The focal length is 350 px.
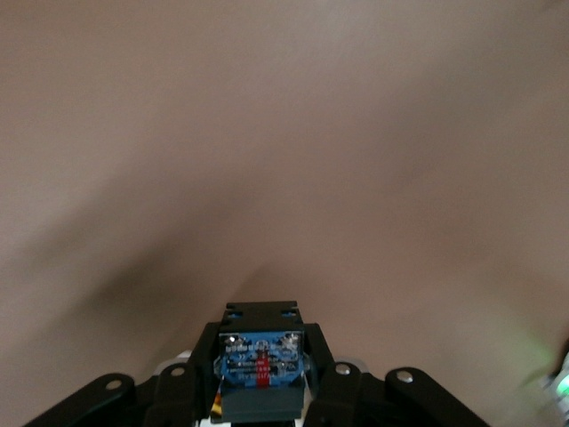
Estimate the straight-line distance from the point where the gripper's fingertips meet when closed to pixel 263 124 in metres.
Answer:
0.30

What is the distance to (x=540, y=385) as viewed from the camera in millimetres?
583

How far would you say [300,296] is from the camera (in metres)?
0.49

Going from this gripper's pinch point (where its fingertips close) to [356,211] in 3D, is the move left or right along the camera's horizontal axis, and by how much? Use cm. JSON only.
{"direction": "right", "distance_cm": 10.5}

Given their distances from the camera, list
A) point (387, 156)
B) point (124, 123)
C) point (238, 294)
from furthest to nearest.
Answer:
point (238, 294) → point (387, 156) → point (124, 123)

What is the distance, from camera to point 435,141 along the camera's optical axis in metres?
0.44

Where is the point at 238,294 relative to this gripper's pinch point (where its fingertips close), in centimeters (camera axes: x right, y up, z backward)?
(-5.5, -5.0, -31.2)

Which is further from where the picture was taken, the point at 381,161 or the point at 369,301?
the point at 369,301

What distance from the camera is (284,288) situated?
1.578 ft

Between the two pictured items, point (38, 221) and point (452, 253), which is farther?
point (452, 253)

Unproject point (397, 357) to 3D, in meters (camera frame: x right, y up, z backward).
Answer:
(0.174, -0.222, -0.534)

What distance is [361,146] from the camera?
1.430 ft

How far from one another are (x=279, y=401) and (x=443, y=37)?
0.44 metres

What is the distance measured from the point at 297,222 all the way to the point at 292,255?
0.05 metres

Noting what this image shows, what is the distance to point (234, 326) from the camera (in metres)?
0.14

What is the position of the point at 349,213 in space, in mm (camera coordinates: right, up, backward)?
(84, 2, -460)

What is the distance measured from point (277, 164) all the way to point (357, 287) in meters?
0.21

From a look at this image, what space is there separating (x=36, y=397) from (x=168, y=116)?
1.441 ft

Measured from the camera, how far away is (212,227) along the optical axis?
446 millimetres

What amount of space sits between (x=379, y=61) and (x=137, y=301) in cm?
43.5

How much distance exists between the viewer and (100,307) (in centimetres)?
45.9

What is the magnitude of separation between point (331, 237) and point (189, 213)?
188mm

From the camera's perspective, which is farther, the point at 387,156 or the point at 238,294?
the point at 238,294

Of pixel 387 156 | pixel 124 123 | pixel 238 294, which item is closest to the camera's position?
pixel 124 123

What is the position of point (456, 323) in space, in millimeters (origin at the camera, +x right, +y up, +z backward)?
(263, -168, -528)

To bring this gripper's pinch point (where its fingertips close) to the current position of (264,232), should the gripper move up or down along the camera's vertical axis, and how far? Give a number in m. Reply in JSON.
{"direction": "up", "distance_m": 0.036}

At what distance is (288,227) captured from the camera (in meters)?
0.46
